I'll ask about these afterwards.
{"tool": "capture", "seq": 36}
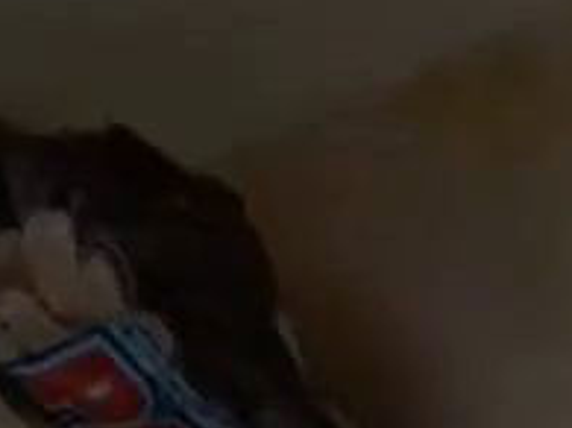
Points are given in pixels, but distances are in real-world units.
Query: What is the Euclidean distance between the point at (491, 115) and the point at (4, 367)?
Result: about 0.065 metres
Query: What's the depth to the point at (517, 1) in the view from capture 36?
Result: about 0.113 metres
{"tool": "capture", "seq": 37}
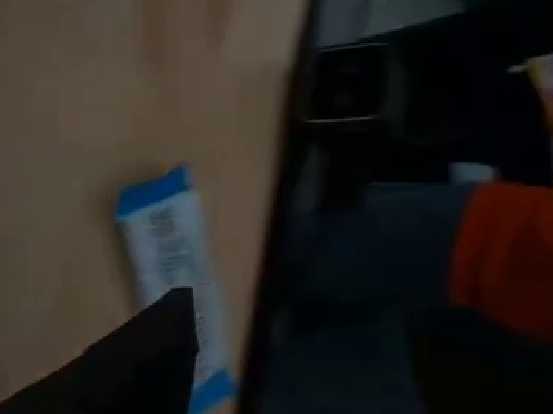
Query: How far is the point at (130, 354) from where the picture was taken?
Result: about 0.070 metres
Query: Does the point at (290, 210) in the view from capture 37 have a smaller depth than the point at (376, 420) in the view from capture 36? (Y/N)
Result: N
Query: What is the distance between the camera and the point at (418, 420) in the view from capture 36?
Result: about 0.140 metres
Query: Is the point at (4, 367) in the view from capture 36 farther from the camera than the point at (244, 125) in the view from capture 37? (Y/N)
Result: N
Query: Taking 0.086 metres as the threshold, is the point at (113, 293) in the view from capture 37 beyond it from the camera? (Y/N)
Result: Y
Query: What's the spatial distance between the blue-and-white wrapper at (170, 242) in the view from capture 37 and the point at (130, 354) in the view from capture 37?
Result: about 0.130 metres
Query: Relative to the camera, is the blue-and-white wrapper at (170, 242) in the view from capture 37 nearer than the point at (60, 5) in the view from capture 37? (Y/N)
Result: N
